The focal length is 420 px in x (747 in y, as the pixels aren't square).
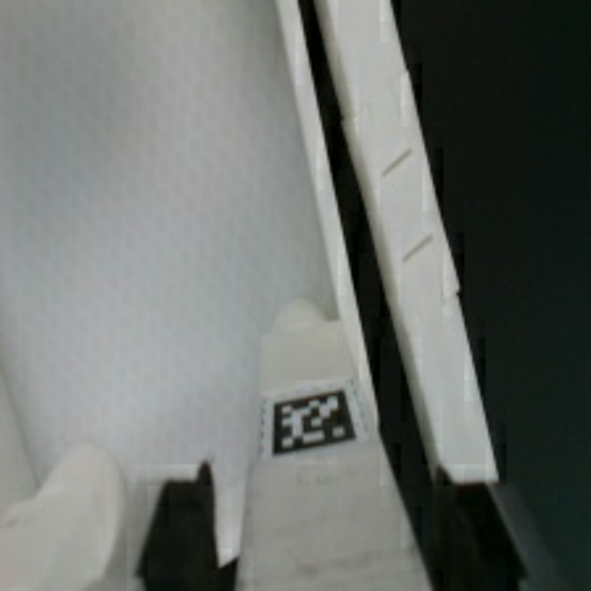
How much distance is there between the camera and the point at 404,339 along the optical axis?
0.16 meters

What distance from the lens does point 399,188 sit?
0.497 feet

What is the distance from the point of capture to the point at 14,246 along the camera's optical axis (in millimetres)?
171

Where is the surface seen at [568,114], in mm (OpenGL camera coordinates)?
(116, 43, -181)

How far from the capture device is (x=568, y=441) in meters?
0.20

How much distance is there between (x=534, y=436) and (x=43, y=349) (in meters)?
0.22

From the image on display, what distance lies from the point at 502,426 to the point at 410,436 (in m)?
0.04

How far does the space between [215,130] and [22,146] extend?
0.08 metres

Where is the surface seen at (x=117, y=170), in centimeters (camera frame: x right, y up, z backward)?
(-7.4, 2.8, -17.0)

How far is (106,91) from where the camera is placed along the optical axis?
166mm

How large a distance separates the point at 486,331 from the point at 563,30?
0.08m

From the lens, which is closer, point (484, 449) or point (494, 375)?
point (484, 449)

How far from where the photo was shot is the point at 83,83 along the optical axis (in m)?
0.17

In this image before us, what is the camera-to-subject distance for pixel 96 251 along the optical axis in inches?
6.84

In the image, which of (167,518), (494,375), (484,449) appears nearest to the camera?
(167,518)

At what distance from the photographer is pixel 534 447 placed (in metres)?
0.20

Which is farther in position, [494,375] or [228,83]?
[494,375]

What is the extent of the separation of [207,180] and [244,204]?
0.02 meters

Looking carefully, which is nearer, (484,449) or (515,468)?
(484,449)

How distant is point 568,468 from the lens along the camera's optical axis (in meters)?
0.20

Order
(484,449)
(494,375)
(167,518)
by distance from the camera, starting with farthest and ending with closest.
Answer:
(494,375), (484,449), (167,518)

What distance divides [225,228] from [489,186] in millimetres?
115

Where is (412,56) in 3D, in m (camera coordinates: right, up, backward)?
(0.047, 0.055, -0.174)
